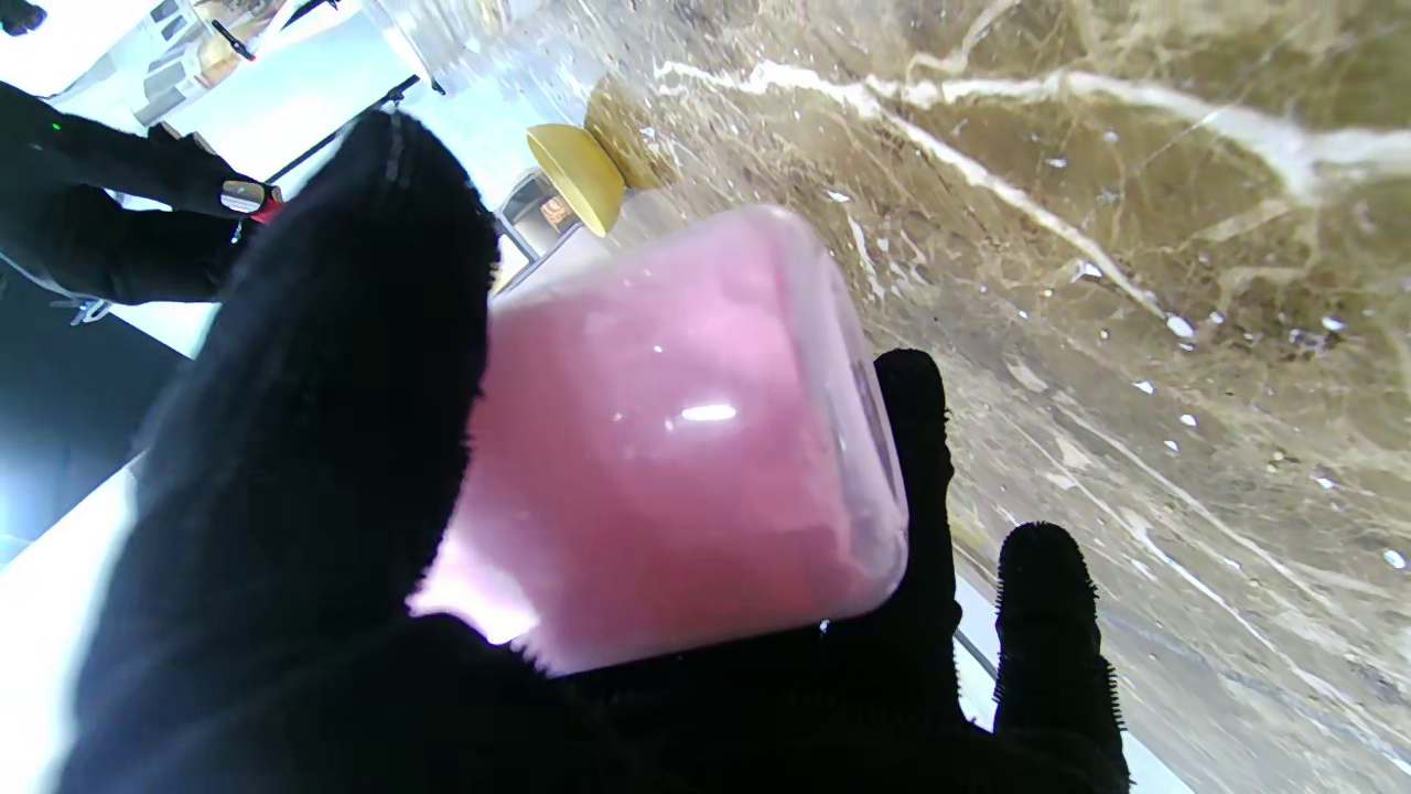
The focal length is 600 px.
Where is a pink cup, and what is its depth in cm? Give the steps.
Pixel: (672, 442)
Endpoints: (599, 263), (679, 651)
Span in pixels = sqrt((679 - 599)**2 + (651 - 263)**2) = 396 px
Real span ~ 6.1 cm
Depth = focal length * real span / span in pixels = 600 * 6.1 / 396 = 9.2 cm
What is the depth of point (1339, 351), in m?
0.108
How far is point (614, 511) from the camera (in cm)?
8.9
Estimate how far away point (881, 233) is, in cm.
21.0
